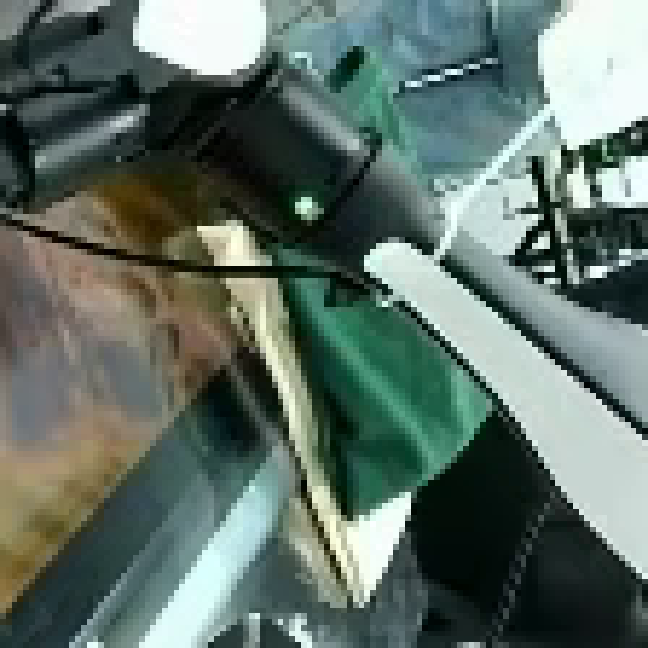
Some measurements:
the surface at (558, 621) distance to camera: 168 cm
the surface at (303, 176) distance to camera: 55 cm
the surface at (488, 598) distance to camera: 171 cm
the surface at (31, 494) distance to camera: 69 cm
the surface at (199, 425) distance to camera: 90 cm
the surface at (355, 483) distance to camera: 106 cm
